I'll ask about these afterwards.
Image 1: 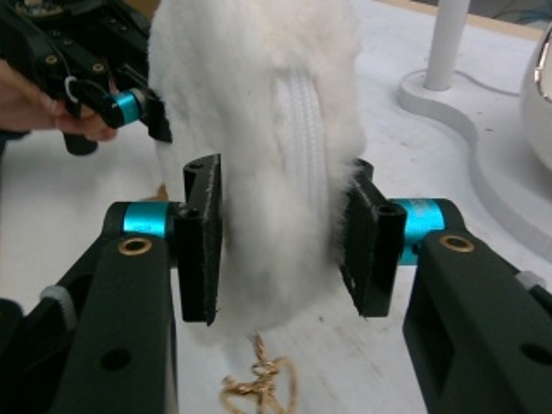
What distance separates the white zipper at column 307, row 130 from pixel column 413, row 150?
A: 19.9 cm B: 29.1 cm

A

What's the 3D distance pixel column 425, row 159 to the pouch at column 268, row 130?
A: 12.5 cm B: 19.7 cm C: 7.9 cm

B

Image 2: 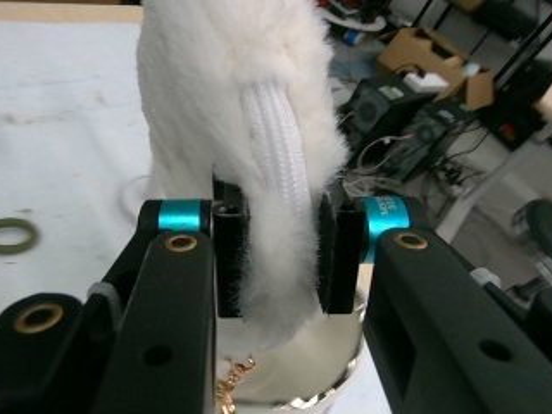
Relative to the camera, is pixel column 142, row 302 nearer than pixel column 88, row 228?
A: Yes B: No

A

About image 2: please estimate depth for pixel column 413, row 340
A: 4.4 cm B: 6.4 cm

B

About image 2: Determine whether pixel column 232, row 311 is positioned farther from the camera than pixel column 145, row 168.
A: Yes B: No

B

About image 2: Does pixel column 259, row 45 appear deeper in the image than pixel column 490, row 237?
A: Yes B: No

B

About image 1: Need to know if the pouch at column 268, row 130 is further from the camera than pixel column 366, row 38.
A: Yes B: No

B

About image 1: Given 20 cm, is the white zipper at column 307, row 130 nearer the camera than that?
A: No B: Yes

B

